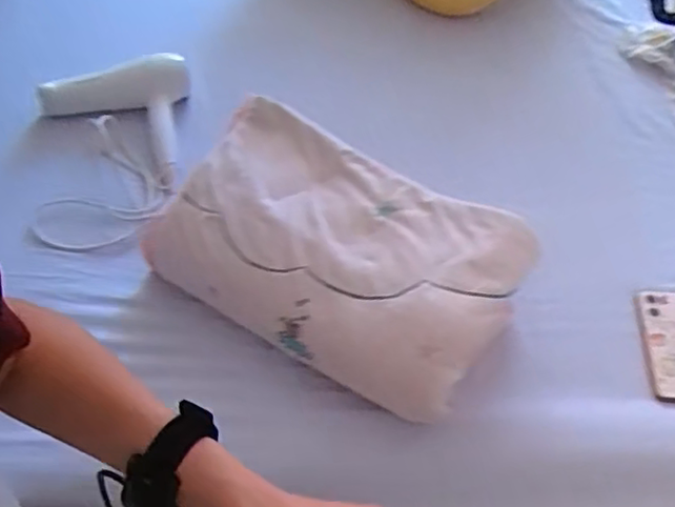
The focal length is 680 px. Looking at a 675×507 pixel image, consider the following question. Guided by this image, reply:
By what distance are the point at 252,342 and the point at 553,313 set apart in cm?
42.2

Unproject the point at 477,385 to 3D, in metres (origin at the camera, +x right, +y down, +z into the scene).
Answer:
(0.180, 0.169, 0.879)

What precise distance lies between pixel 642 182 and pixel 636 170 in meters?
0.037

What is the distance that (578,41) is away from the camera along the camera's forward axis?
1440 millimetres

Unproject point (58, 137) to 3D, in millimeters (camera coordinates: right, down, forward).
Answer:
(-470, -195, 1152)

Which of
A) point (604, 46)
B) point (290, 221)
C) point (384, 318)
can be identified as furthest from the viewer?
point (604, 46)

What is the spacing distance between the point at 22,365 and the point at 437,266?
0.511 meters

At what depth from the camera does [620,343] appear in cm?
94.7

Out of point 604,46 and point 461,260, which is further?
point 604,46

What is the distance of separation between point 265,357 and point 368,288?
0.188m

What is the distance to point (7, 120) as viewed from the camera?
1.162 m

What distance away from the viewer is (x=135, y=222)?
41.81 inches

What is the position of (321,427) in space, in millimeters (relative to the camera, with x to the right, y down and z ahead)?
(-21, 225, 886)

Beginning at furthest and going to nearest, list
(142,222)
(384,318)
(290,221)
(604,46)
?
(604,46)
(142,222)
(290,221)
(384,318)

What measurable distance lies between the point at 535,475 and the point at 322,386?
0.939 feet

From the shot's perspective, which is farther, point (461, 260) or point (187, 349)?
point (187, 349)

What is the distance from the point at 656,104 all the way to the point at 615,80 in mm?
131

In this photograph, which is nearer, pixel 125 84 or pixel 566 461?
pixel 566 461

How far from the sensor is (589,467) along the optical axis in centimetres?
83.1

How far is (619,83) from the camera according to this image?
134.7 cm

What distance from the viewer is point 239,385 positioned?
922mm

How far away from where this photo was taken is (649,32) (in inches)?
50.09

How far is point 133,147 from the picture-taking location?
1.151 meters
